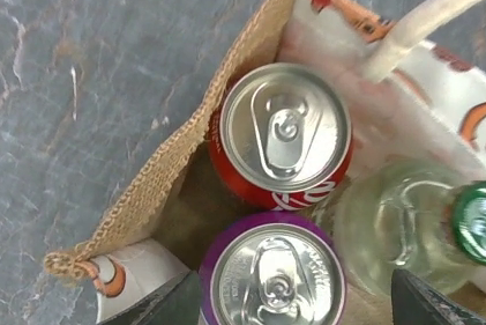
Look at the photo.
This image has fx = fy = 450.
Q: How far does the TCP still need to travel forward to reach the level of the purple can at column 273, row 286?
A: 0.5 in
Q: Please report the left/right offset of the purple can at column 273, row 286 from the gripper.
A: 0.3 in to the left
